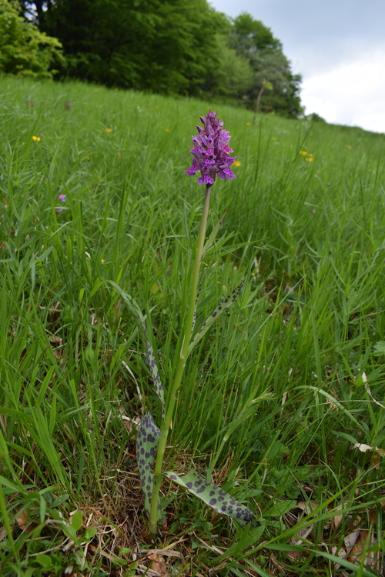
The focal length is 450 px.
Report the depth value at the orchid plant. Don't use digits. three hundred eighty-nine millimetres
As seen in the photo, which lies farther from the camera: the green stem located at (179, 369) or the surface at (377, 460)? the surface at (377, 460)
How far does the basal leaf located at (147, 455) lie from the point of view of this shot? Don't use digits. three hundred ninety-three millimetres
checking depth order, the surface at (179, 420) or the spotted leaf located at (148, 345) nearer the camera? the spotted leaf located at (148, 345)
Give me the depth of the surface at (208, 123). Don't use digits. three hundred eighty-one millimetres
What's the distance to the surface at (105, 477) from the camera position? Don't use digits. four hundred twenty-three millimetres
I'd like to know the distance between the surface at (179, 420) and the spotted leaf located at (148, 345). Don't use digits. one hundred eleven millimetres
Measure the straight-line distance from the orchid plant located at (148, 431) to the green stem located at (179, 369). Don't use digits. sixty-five millimetres
